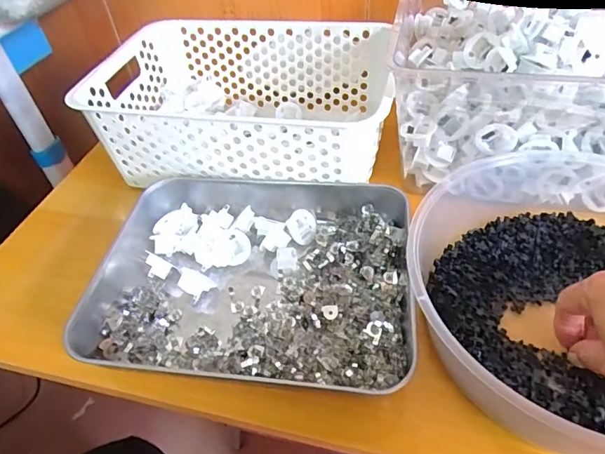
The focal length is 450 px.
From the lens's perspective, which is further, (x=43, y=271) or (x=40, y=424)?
(x=40, y=424)

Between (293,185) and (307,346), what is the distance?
16.1cm

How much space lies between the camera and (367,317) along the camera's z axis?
354 mm

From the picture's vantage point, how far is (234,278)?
409 millimetres

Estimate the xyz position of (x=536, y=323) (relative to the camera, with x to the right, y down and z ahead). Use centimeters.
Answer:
(18.2, 7.5, 34.8)

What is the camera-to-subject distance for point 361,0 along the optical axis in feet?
2.154

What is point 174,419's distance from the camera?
0.808 m

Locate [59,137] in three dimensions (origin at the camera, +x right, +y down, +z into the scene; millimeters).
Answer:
(-439, -162, 801)

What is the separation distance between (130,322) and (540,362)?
31.9 cm

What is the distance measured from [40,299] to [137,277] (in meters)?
0.181

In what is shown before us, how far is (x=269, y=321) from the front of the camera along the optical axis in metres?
0.367

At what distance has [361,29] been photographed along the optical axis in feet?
1.641

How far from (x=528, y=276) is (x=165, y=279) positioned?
0.313 meters

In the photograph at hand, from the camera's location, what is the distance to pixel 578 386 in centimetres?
30.7

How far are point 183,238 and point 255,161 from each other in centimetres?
9.8

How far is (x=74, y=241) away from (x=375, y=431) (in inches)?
17.02

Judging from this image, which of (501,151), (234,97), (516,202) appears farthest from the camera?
(234,97)

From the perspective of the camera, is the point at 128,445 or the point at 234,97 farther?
the point at 234,97

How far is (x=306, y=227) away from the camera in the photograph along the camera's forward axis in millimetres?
429

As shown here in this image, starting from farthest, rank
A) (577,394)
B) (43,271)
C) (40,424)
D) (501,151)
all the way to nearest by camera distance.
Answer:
(40,424)
(43,271)
(501,151)
(577,394)

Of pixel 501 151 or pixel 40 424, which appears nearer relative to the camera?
pixel 501 151

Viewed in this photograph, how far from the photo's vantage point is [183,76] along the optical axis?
1.871ft

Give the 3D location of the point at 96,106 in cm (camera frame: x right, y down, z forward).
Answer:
(-20.9, -12.2, 45.1)
